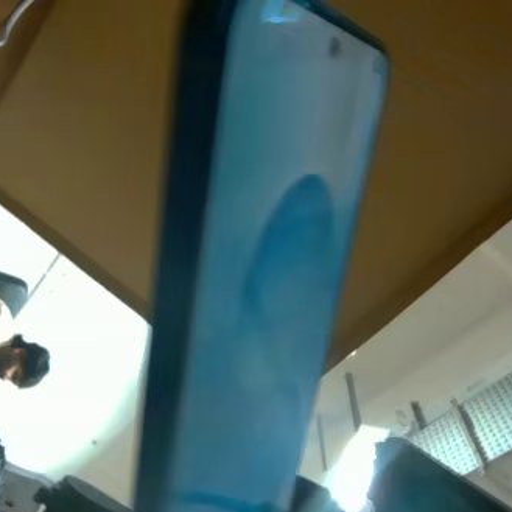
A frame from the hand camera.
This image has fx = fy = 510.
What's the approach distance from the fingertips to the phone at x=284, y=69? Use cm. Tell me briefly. Roughly 2.1 centimeters ahead of the tips.
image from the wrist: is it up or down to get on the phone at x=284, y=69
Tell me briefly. Up in the wrist-cam view.
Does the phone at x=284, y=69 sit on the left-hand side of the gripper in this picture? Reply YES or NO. NO
